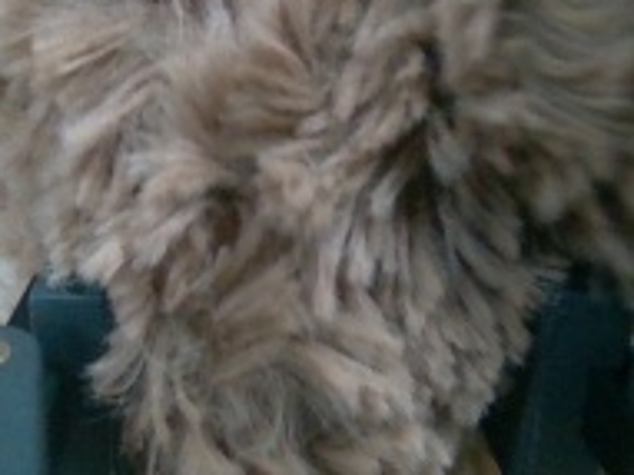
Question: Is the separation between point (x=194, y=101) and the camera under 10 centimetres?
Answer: yes

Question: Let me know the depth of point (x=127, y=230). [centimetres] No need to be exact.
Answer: roughly 7 centimetres

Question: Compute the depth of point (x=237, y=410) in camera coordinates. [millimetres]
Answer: roughly 72 millimetres

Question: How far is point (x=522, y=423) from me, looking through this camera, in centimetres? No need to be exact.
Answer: roughly 8 centimetres

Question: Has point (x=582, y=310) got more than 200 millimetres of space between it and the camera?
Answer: no

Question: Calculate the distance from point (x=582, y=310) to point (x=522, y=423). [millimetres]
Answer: roughly 13 millimetres

